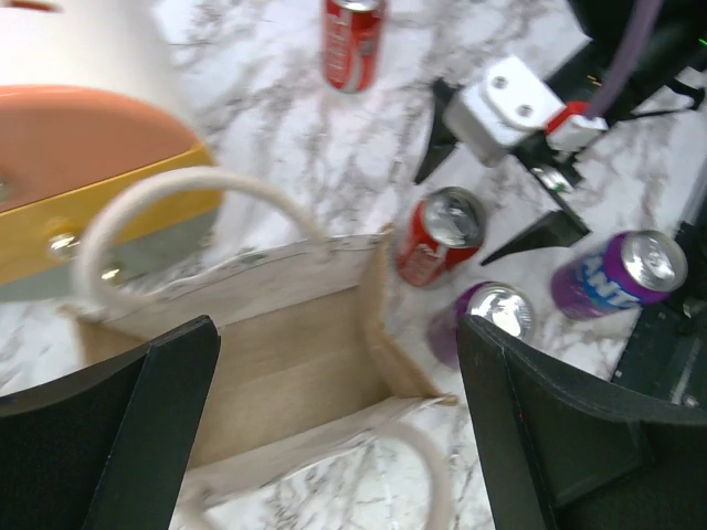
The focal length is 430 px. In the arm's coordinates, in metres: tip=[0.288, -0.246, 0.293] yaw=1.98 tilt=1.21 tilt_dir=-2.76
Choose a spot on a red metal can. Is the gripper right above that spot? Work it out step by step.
Red metal can: at (445, 232)
Spot straight below the gripper: (324, 386)
Offset right in the image ≈ 0.093 m
Offset up in the image ≈ 0.110 m
Image right, in the arm's axes = (cos(yaw), sin(yaw)) = (cos(1.98), sin(1.98)) = (-0.398, 0.917)
Image up, in the arm's axes = (-sin(yaw), cos(yaw)) = (-0.917, -0.398)
Move = offset right × image right + offset up × image up = 0.093 × (-0.398, 0.917) + 0.110 × (-0.917, -0.398) = (-0.138, 0.042) m
Target = tip + move = (0.288, -0.246) + (-0.138, 0.042) = (0.150, -0.204) m
Length of the move = √((-0.138)² + 0.042²) = 0.144 m
Lined up (within 0.02 m)? 0.144 ≥ 0.02, so no
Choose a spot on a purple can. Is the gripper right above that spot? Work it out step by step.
Purple can: at (632, 271)
Spot straight below the gripper: (324, 386)
Offset right in the image ≈ 0.246 m
Offset up in the image ≈ 0.083 m
Image right, in the arm's axes = (cos(yaw), sin(yaw)) = (cos(1.98), sin(1.98)) = (-0.398, 0.917)
Image up, in the arm's axes = (-sin(yaw), cos(yaw)) = (-0.917, -0.398)
Move = offset right × image right + offset up × image up = 0.246 × (-0.398, 0.917) + 0.083 × (-0.917, -0.398) = (-0.174, 0.193) m
Target = tip + move = (0.288, -0.246) + (-0.174, 0.193) = (0.114, -0.053) m
Length of the move = √((-0.174)² + 0.193²) = 0.260 m
Lined up (within 0.02 m)? 0.260 ≥ 0.02, so no
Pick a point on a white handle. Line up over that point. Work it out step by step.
White handle: at (106, 225)
Spot straight below the gripper: (324, 386)
Offset right in the image ≈ -0.101 m
Offset up in the image ≈ 0.050 m
Image right, in the arm's axes = (cos(yaw), sin(yaw)) = (cos(1.98), sin(1.98)) = (-0.398, 0.917)
Image up, in the arm's axes = (-sin(yaw), cos(yaw)) = (-0.917, -0.398)
Move = offset right × image right + offset up × image up = -0.101 × (-0.398, 0.917) + 0.050 × (-0.917, -0.398) = (-0.006, -0.113) m
Target = tip + move = (0.288, -0.246) + (-0.006, -0.113) = (0.282, -0.359) m
Length of the move = √((-0.006)² + (-0.113)²) = 0.113 m
Lined up to begin with (within 0.02 m)? 0.113 ≥ 0.02, so no
